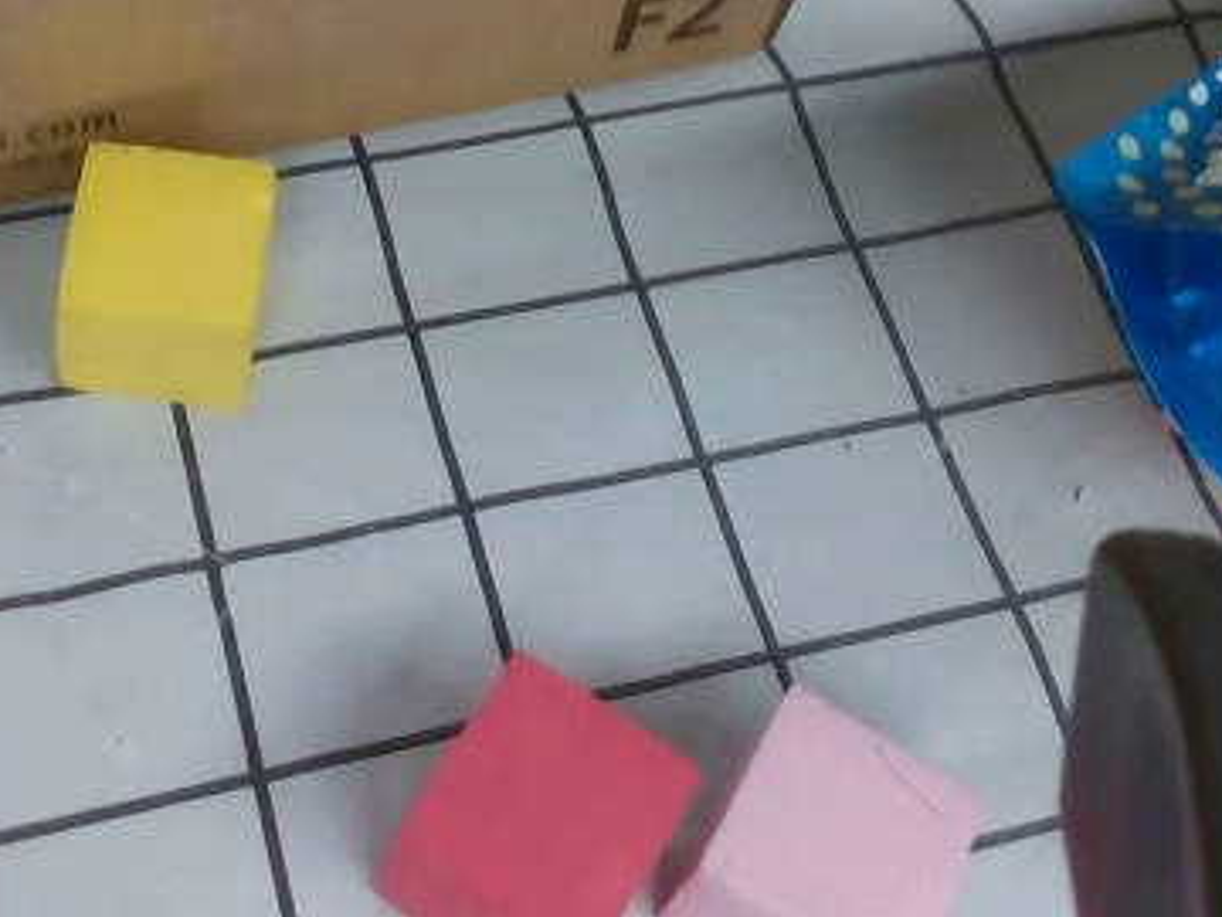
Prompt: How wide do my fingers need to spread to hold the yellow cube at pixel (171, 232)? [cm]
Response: 3.5

